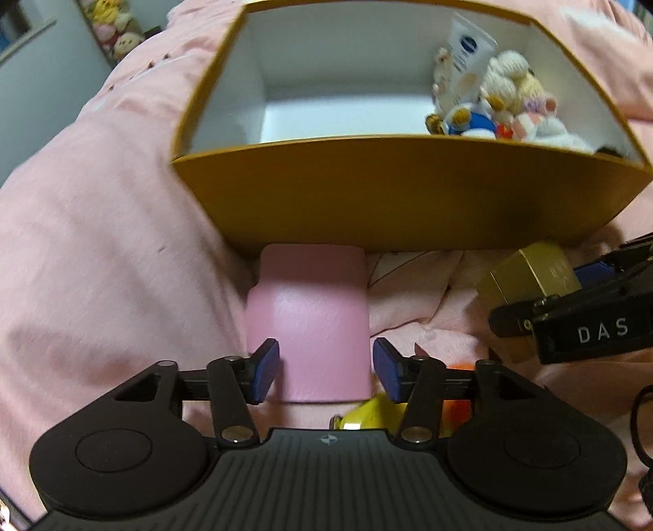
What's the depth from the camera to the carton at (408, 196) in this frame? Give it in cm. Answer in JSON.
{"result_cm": 15.3}

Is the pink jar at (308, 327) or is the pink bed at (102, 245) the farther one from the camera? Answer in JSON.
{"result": "pink jar"}

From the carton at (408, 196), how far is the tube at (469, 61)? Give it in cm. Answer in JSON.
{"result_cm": 15.3}

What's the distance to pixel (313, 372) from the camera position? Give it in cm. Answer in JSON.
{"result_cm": 17.9}

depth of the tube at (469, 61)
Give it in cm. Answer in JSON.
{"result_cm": 18.3}

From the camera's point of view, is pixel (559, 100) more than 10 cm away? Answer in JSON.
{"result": true}

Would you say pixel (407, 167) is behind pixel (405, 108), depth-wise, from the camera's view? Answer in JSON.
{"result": false}

